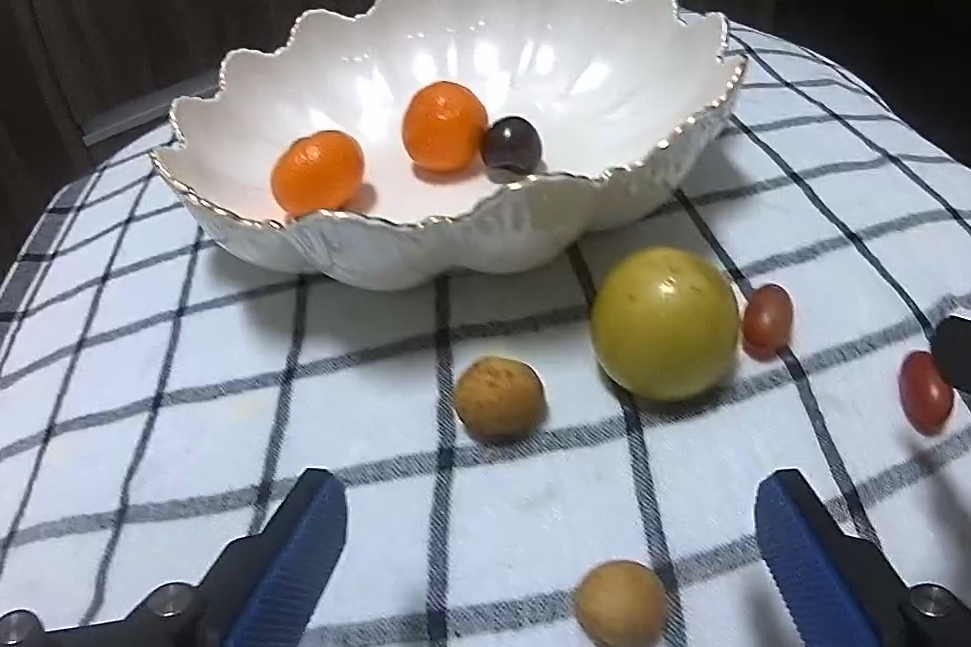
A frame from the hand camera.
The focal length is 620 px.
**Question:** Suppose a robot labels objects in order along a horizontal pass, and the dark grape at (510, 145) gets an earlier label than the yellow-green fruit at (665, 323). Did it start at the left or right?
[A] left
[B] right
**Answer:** A

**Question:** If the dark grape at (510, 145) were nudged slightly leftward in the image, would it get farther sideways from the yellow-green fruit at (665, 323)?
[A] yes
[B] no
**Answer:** A

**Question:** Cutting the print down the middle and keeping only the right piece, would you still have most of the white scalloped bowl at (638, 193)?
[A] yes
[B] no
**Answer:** A

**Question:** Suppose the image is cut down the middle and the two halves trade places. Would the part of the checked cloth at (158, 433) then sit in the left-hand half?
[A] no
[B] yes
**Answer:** A

